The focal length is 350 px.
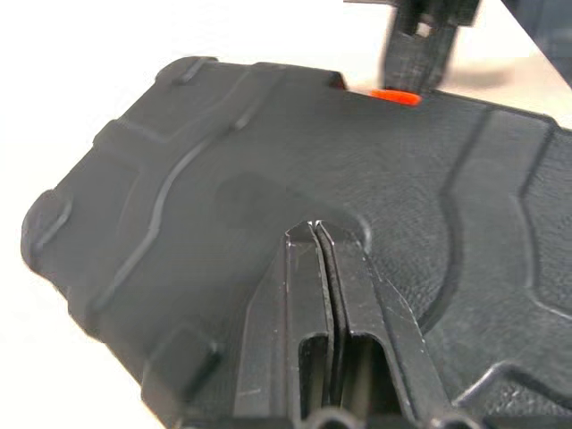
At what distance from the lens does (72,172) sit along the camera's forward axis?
17.7cm

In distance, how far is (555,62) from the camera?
192 mm

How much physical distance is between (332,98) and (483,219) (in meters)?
0.076

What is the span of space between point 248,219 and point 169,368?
53mm

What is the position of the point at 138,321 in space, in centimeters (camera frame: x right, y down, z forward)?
(-4.8, 3.5, 11.7)

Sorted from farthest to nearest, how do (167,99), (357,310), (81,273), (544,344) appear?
(167,99) → (81,273) → (544,344) → (357,310)

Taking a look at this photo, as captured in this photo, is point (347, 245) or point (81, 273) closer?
point (347, 245)

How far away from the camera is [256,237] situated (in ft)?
0.388

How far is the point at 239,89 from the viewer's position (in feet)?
0.551

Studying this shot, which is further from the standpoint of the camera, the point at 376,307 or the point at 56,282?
the point at 56,282

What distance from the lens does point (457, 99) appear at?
0.124 m

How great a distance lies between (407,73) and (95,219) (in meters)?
0.156

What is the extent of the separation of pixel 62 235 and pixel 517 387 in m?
0.172

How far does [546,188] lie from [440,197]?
2.9cm

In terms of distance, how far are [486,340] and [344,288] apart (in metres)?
0.046

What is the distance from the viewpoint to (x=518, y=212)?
0.100 meters

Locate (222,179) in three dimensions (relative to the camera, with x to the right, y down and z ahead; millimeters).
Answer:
(-24, -14, 139)

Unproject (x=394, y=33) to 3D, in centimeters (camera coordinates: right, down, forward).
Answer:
(5.0, -8.3, 16.0)

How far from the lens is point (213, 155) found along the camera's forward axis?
14.9 centimetres

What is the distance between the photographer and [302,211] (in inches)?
4.63

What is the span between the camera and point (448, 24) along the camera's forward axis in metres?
0.151

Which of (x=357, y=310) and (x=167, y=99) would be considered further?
(x=167, y=99)

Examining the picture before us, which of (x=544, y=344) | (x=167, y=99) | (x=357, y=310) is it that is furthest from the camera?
(x=167, y=99)
